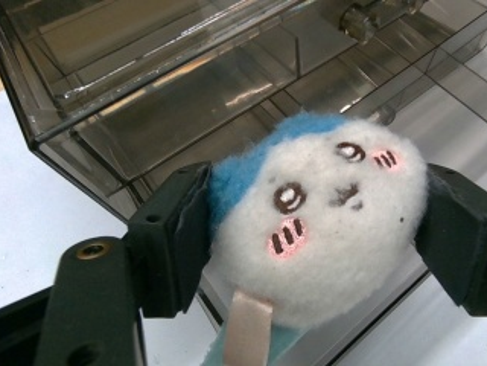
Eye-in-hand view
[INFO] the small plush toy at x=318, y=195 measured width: 6.3 cm
